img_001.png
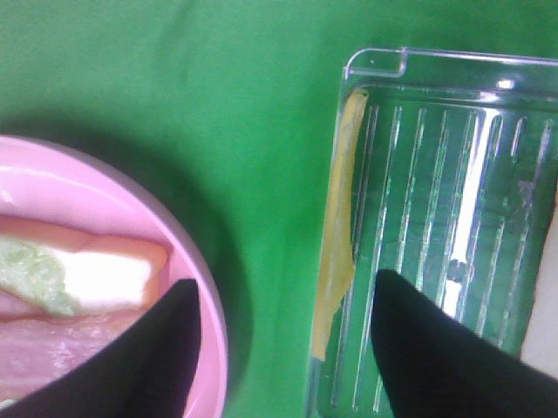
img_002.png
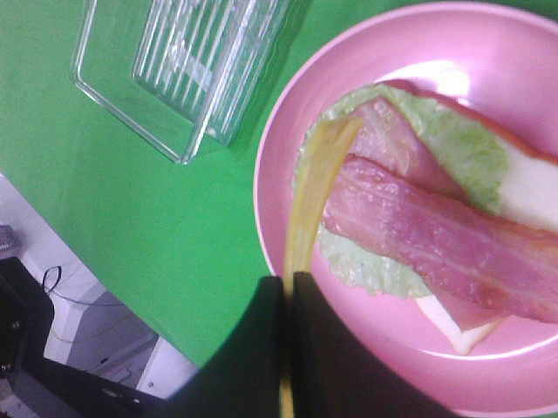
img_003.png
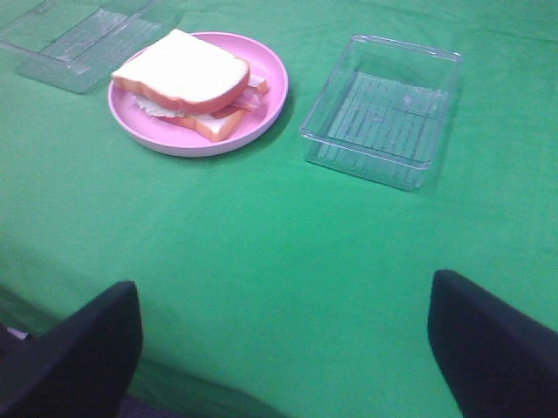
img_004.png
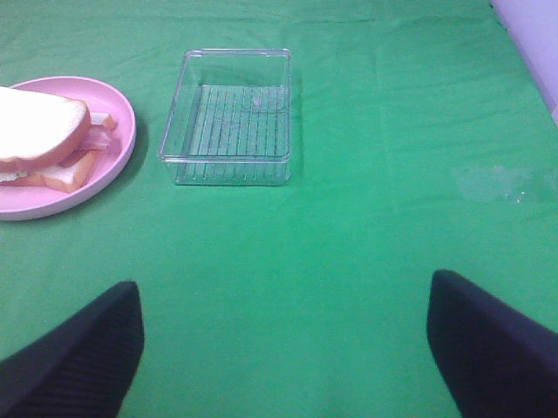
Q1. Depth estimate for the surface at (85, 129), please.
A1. ~46.0 cm

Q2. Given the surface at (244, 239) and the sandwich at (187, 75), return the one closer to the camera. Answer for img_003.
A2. The surface at (244, 239)

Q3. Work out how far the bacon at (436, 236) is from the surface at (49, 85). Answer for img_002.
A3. ~40.4 cm

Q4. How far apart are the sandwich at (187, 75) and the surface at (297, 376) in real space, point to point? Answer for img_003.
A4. ~32.5 cm

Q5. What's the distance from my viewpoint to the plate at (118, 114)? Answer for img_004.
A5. ~51.9 cm

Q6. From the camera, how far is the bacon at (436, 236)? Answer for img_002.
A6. ~21.9 cm

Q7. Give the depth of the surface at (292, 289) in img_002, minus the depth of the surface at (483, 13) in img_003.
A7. -53.2 cm

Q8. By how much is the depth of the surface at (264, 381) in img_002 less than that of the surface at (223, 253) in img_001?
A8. 16.1 cm

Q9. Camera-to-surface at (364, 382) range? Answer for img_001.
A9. ~23.7 cm

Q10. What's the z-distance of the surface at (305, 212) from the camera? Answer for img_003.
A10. ~42.9 cm

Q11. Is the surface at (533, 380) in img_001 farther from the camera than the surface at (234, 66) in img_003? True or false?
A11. False

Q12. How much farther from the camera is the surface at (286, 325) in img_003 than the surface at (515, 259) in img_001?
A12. 14.5 cm

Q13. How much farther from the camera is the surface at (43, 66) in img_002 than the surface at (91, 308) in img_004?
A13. 34.5 cm

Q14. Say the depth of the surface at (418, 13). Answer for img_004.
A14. ~67.4 cm

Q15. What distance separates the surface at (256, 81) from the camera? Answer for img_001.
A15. ~21.1 cm

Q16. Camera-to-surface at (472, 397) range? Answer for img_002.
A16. ~23.0 cm

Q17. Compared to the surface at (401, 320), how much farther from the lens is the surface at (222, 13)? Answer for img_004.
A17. ~30.7 cm

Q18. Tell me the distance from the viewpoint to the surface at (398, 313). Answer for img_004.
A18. ~37.1 cm

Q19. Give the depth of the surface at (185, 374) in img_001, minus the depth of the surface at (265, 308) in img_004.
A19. -27.0 cm

